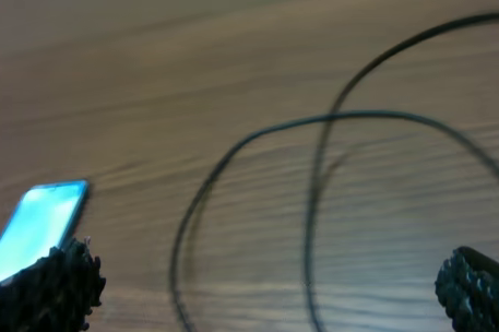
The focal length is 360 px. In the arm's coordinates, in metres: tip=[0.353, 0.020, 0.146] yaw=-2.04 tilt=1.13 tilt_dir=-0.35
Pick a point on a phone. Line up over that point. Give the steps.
Phone: at (39, 227)
Going straight down, the gripper lands: below the picture
Error right in the picture ≈ -0.264 m
Error up in the picture ≈ 0.103 m
Picture right, in the arm's axes = (cos(yaw), sin(yaw)) = (cos(-2.04), sin(-2.04)) = (-0.452, -0.892)
Picture up, in the arm's axes = (-sin(yaw), cos(yaw)) = (0.892, -0.452)
Move = error right * picture right + error up * picture up = -0.264 * (-0.452, -0.892) + 0.103 * (0.892, -0.452) = (0.211, 0.189) m
New position = tip + move = (0.353, 0.020) + (0.211, 0.189) = (0.564, 0.209) m
Length of the move = sqrt(0.211^2 + 0.189^2) = 0.283 m
Lined up already (within 0.02 m)? 0.283 >= 0.02, so no
